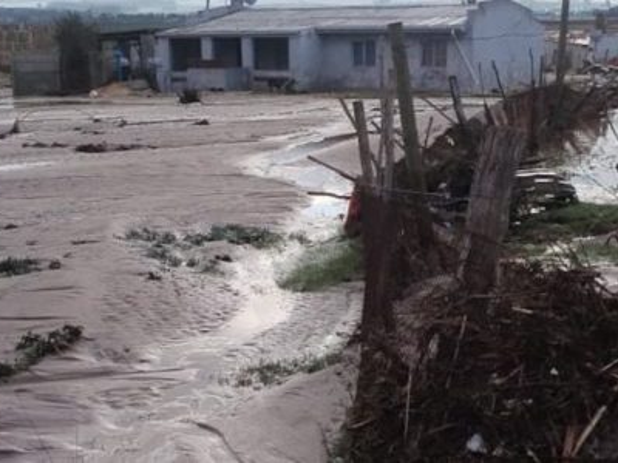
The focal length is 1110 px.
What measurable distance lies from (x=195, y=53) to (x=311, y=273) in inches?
1657

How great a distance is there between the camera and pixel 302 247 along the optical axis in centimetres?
1316

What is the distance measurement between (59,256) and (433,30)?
35.8m

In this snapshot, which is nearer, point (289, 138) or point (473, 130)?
point (473, 130)

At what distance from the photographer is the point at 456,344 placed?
5498 millimetres

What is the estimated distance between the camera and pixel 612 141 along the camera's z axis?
21.0 meters

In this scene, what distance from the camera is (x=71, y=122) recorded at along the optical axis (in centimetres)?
3134

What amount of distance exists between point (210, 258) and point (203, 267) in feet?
1.54

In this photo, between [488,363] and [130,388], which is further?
[130,388]

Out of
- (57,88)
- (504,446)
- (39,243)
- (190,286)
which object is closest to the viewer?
(504,446)

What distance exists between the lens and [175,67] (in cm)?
5218

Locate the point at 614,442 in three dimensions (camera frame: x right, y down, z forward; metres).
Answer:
(1.40, 0.97, 5.09)

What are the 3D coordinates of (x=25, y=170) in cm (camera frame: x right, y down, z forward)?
(-515, -111, 2038)

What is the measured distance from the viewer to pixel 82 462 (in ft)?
21.4

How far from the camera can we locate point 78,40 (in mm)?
49159

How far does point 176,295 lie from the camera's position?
1047 centimetres

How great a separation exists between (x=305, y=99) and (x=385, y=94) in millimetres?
33928

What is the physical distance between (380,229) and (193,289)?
4.55 m

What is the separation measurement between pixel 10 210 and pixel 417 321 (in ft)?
36.9

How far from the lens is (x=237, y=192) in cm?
1721

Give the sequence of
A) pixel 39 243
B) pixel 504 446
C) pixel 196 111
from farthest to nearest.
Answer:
pixel 196 111
pixel 39 243
pixel 504 446

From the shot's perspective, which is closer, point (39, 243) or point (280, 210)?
point (39, 243)

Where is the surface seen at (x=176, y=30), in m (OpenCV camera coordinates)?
(-6.18, -9.44, 52.34)
